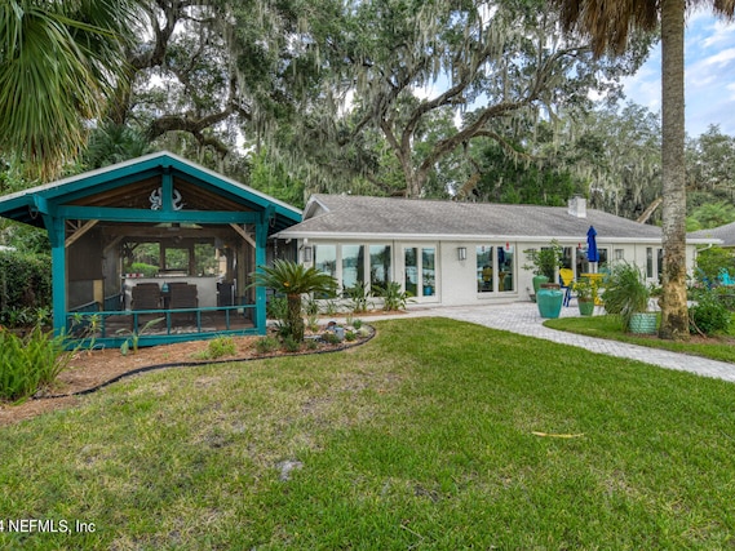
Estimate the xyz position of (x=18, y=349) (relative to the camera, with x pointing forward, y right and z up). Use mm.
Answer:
(4445, -3851, -814)

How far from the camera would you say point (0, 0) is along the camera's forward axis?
345 centimetres

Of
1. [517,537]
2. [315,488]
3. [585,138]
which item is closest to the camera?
[517,537]

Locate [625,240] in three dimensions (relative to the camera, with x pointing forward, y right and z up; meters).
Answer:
(14.98, 9.69, 1.31)

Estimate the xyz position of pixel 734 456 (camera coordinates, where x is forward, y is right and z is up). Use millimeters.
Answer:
(2936, 2700, -1331)

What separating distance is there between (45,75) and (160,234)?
23.3 feet

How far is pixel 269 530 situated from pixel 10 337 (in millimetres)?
4395

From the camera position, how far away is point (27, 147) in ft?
12.2

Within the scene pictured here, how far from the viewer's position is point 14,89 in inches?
143

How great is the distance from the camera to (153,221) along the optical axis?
684cm

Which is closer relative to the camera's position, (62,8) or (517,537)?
(517,537)

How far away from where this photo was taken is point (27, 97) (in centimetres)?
359

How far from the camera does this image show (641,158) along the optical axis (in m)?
27.1

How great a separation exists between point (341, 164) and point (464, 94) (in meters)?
7.34

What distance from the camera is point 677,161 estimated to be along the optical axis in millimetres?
6865

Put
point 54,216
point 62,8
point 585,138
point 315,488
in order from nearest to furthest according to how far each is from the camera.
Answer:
1. point 315,488
2. point 62,8
3. point 54,216
4. point 585,138

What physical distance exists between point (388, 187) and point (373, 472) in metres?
22.4

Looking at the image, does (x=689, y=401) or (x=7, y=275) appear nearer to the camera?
(x=689, y=401)

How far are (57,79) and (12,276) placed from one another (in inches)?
265

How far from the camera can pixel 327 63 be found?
14852 mm

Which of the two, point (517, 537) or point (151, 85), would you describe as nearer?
point (517, 537)

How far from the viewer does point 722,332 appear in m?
7.21

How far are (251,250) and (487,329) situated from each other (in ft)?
19.1
